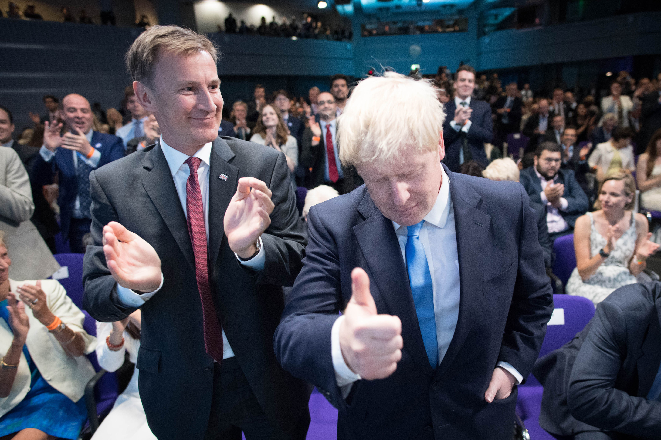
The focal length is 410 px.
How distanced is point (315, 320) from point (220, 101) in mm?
692

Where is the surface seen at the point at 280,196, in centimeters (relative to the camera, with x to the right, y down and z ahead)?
(-15, -7, 119)

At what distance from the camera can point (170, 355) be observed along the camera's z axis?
1.17 metres

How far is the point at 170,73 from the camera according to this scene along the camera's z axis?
1.06m

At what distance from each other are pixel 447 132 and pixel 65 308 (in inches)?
130

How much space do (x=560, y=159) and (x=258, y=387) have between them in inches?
141

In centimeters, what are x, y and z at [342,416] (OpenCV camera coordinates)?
(3, 54, 111)

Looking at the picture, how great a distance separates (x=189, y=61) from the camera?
3.49 feet

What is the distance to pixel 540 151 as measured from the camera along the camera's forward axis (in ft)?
12.5

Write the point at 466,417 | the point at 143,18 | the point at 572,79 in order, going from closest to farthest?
the point at 466,417, the point at 143,18, the point at 572,79

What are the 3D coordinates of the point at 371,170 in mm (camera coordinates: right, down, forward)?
(84, -101, 836)

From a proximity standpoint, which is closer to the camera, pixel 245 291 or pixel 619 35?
pixel 245 291

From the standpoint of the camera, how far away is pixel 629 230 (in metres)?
2.84

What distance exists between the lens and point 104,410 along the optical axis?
1.97m

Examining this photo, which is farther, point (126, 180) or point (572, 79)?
point (572, 79)

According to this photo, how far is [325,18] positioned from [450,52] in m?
5.52

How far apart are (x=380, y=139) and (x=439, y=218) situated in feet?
0.95

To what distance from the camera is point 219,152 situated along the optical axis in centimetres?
119

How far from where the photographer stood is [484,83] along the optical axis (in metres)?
11.5

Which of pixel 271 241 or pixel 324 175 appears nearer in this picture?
pixel 271 241

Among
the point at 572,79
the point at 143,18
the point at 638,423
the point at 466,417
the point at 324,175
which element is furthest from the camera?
the point at 572,79

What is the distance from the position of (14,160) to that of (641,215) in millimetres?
4320

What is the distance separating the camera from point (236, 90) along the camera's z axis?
13477 millimetres
